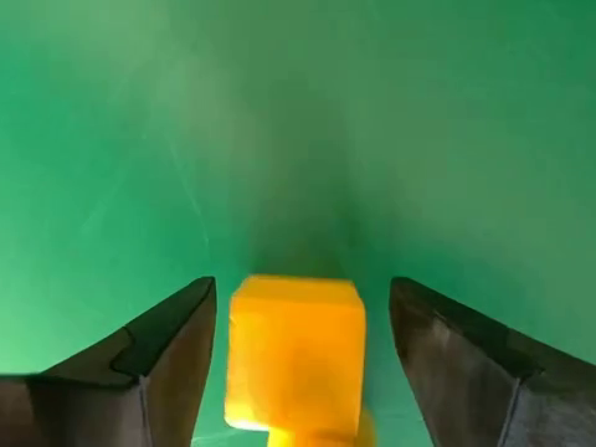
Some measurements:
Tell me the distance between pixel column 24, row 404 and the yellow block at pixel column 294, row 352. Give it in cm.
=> 5.6 cm
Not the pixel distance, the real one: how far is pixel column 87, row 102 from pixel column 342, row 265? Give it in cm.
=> 8.6 cm
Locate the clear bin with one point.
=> clear bin not found
